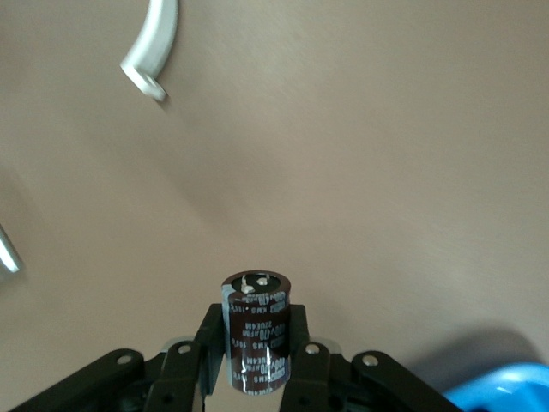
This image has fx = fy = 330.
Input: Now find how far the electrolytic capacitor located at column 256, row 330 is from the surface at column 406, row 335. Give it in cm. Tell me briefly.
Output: Best guess: 18.5 cm.
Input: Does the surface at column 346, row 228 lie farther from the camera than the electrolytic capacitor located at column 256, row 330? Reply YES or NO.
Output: YES
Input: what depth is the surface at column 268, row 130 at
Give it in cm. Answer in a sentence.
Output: It's 26.4 cm away.
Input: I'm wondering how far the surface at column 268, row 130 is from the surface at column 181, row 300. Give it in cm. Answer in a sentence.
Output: That's roughly 16.7 cm.
